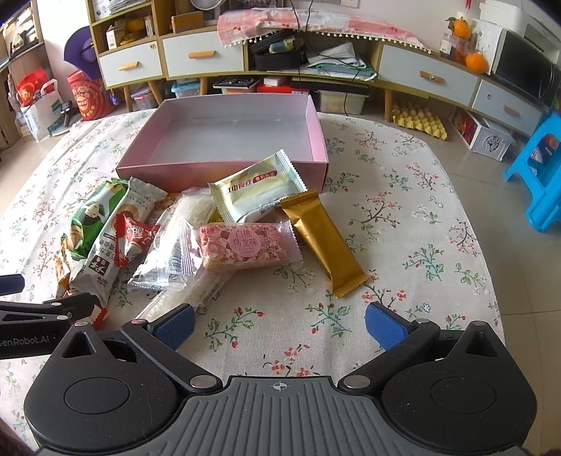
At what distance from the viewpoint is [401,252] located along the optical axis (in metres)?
0.255

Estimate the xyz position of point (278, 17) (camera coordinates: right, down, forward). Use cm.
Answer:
(-1.0, -87.0, 73.6)

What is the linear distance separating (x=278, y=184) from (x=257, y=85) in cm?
97.8

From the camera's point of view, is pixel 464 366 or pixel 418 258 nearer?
pixel 464 366

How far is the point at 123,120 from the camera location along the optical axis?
0.421 meters

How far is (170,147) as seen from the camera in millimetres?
355

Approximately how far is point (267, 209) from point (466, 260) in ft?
0.757

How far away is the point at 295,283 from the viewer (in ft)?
0.768

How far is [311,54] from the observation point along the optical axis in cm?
87.8

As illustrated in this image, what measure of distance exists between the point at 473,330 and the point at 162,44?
4.191ft

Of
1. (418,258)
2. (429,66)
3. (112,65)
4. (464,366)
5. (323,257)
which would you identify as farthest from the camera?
(112,65)

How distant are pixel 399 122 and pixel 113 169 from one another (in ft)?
3.749

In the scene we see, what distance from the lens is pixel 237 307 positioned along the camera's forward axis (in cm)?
21.9

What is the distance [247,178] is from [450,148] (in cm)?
116.1

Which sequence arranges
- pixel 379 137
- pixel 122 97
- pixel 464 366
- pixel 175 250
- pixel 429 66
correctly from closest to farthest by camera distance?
pixel 464 366
pixel 175 250
pixel 379 137
pixel 429 66
pixel 122 97

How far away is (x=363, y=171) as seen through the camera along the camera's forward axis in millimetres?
332

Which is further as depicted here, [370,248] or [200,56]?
[200,56]

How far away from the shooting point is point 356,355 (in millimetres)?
194

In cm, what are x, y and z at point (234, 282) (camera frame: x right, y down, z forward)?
(-4.2, 3.6, 23.3)

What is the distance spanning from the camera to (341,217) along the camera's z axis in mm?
282

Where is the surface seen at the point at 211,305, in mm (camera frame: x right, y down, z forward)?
(-61, 55, 219)

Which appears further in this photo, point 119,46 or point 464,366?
point 119,46

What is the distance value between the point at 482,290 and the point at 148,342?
302mm
